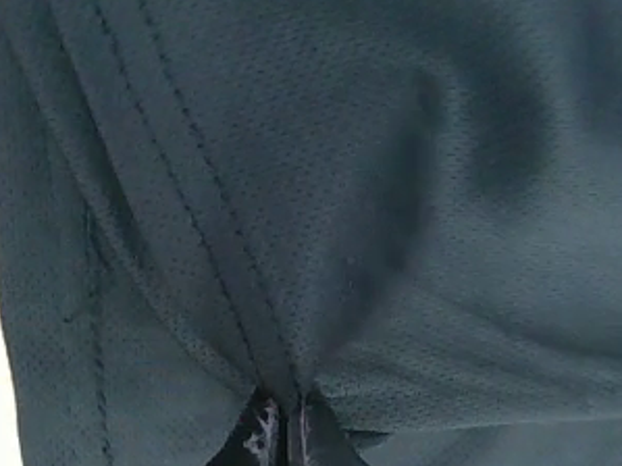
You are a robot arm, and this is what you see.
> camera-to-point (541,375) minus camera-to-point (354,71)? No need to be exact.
22 mm.
